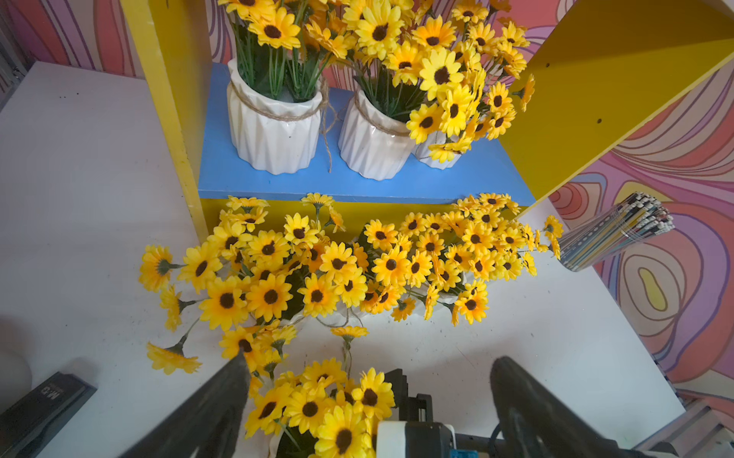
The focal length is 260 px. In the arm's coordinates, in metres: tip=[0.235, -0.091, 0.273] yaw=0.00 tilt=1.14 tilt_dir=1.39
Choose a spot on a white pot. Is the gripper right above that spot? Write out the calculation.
White pot: at (276, 144)
Spot straight below the gripper: (303, 400)
Gap right in the image ≈ -0.064 m
Gap up in the image ≈ 0.187 m
Image right, in the arm's axes = (cos(yaw), sin(yaw)) = (cos(0.00), sin(0.00)) = (1.000, 0.000)
Image up, in the arm's axes = (-sin(yaw), cos(yaw)) = (0.000, 1.000)
Move = gap right · image right + gap up · image up = -0.064 · (1.000, 0.000) + 0.187 · (0.000, 1.000) = (-0.064, 0.187) m
Goal = tip + move = (0.235, -0.091) + (-0.064, 0.187) = (0.171, 0.096) m
Length of the move = √((-0.064)² + 0.187²) = 0.198 m
Lined up (within 0.02 m)? 0.198 ≥ 0.02, so no
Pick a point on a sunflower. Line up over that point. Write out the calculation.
Sunflower: at (202, 261)
Spot straight below the gripper: (303, 400)
Gap right in the image ≈ -0.096 m
Gap up in the image ≈ 0.082 m
Image right, in the arm's axes = (cos(yaw), sin(yaw)) = (cos(0.00), sin(0.00)) = (1.000, 0.000)
Image up, in the arm's axes = (-sin(yaw), cos(yaw)) = (0.000, 1.000)
Move = gap right · image right + gap up · image up = -0.096 · (1.000, 0.000) + 0.082 · (0.000, 1.000) = (-0.096, 0.082) m
Goal = tip + move = (0.235, -0.091) + (-0.096, 0.082) = (0.139, -0.009) m
Length of the move = √((-0.096)² + 0.082²) = 0.126 m
Lined up before moving (within 0.02 m)? 0.126 ≥ 0.02, so no
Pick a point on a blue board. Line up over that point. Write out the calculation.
Blue board: at (485, 172)
Spot straight below the gripper: (303, 400)
Gap right in the image ≈ 0.251 m
Gap up in the image ≈ 0.301 m
Image right, in the arm's axes = (cos(yaw), sin(yaw)) = (cos(0.00), sin(0.00)) = (1.000, 0.000)
Image up, in the arm's axes = (-sin(yaw), cos(yaw)) = (0.000, 1.000)
Move = gap right · image right + gap up · image up = 0.251 · (1.000, 0.000) + 0.301 · (0.000, 1.000) = (0.251, 0.301) m
Goal = tip + move = (0.235, -0.091) + (0.251, 0.301) = (0.486, 0.210) m
Length of the move = √(0.251² + 0.301²) = 0.392 m
Lined up before moving (within 0.02 m)? 0.392 ≥ 0.02, so no
